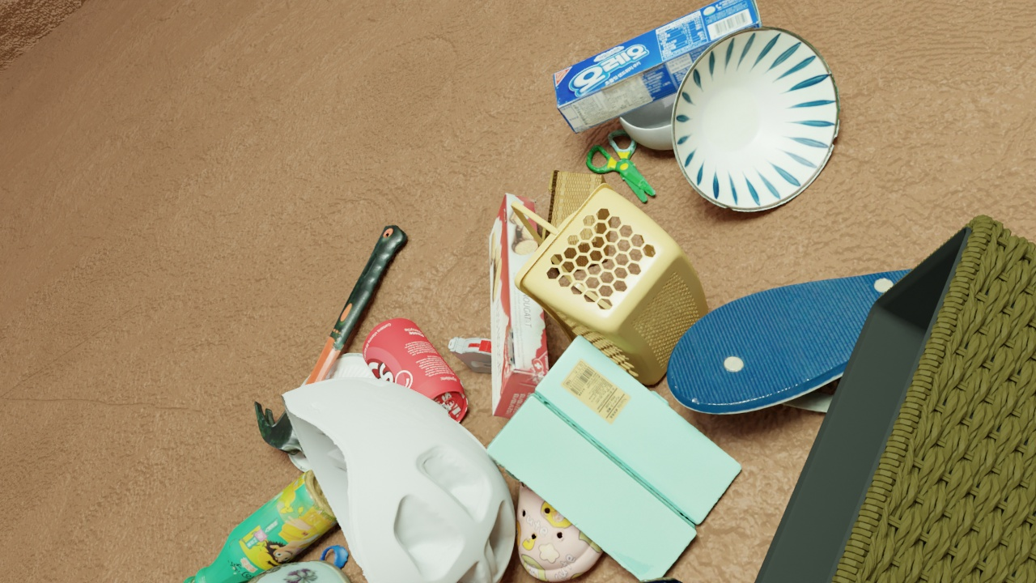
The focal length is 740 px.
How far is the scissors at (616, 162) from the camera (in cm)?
87.8
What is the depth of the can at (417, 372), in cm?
84.2
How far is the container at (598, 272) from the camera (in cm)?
71.3
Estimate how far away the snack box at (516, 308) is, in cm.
78.6
